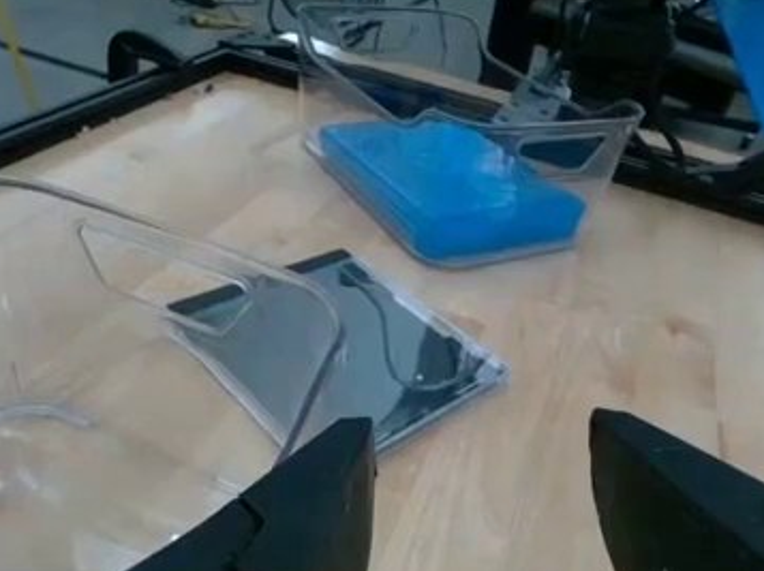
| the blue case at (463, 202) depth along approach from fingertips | 39.3 centimetres |
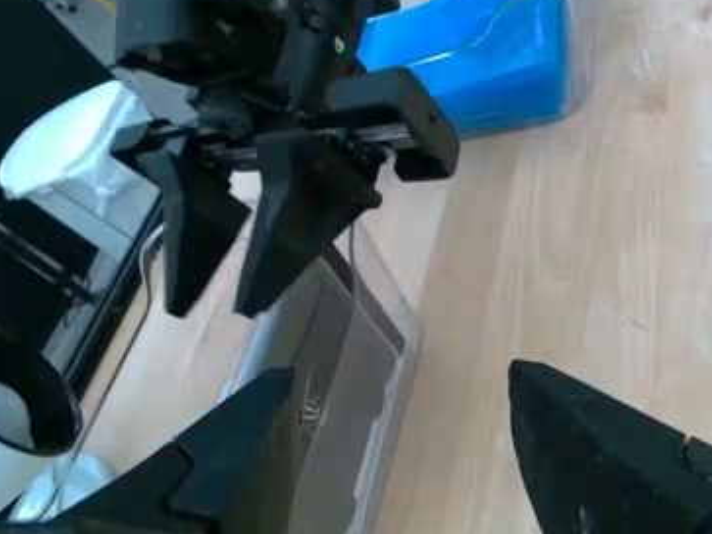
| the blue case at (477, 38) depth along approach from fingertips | 40.6 centimetres |
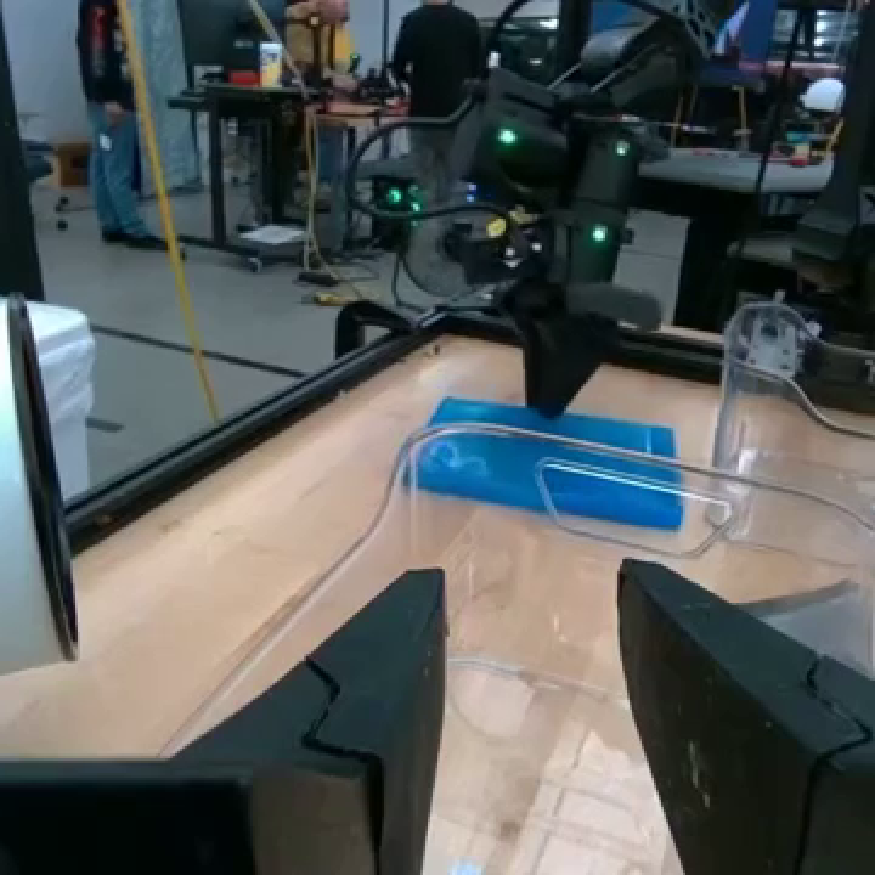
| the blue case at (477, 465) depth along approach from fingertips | 37.0 centimetres |
